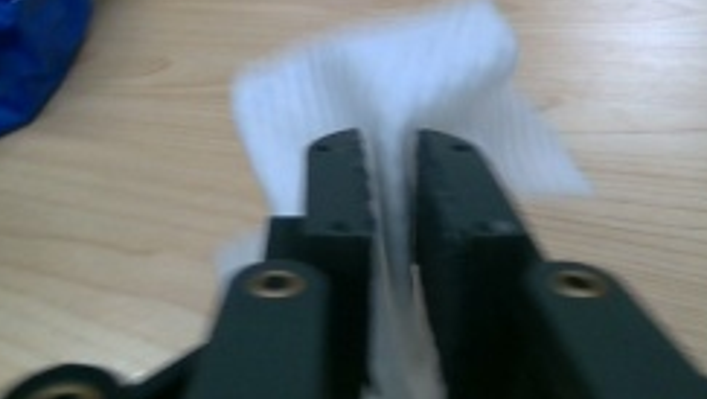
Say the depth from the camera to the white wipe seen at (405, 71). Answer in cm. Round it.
11
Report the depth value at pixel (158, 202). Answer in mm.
226
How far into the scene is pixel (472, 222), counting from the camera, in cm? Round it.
8
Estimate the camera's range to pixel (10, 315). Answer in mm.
203
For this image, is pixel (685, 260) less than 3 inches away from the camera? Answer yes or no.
no
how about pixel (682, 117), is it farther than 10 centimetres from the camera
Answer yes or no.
yes
